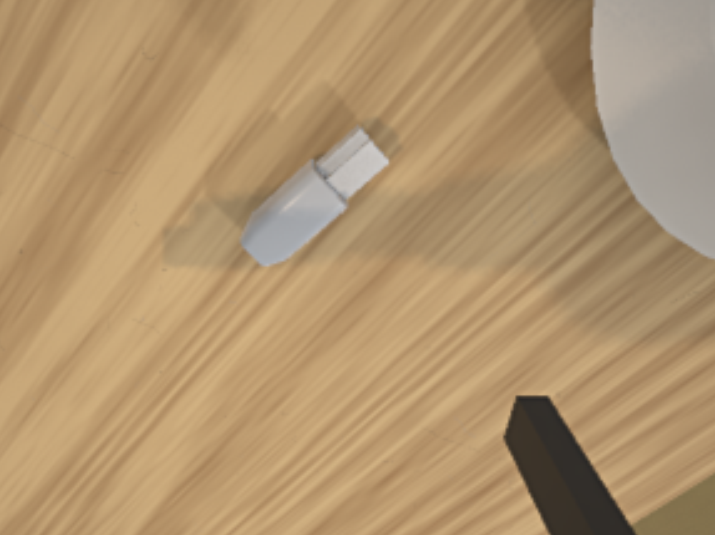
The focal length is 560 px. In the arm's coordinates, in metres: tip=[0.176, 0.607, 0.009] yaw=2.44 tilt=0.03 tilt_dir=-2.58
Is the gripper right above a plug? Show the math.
Plug: pixel (312, 197)
Going straight down, the gripper lands at: (258, 272)
Error right in the picture: about 0.015 m
Error up in the picture: about 0.029 m
Picture right, in the arm's axes = (cos(yaw), sin(yaw)) = (cos(2.44), sin(2.44)) = (-0.764, 0.645)
Picture up, in the arm's axes = (-sin(yaw), cos(yaw)) = (-0.645, -0.764)
Move = error right * picture right + error up * picture up = 0.015 * (-0.764, 0.645) + 0.029 * (-0.645, -0.764) = (-0.030, -0.012) m
Target = tip + move = (0.176, 0.607) + (-0.030, -0.012) = (0.146, 0.595) m
Length of the move = sqrt((-0.030)^2 + (-0.012)^2) = 0.032 m
Lined up (within 0.02 m)? 0.032 >= 0.02, so no
